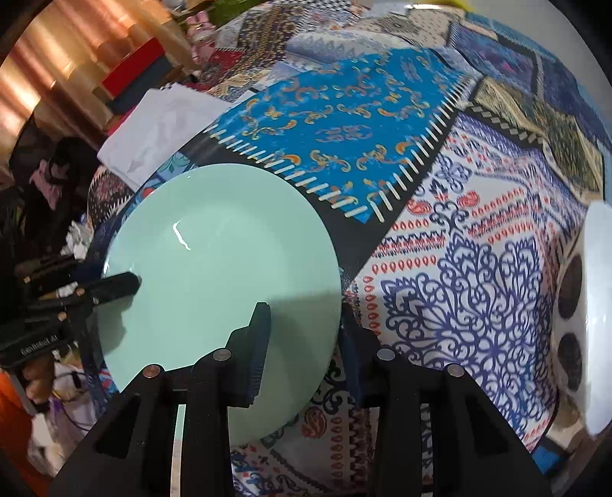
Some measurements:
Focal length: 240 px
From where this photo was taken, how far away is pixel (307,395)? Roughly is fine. About 10 cm.
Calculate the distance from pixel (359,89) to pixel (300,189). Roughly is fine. About 13 cm.
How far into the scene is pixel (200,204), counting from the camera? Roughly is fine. About 15 cm.
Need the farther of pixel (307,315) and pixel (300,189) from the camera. Pixel (300,189).
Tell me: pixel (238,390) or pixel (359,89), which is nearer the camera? Pixel (238,390).
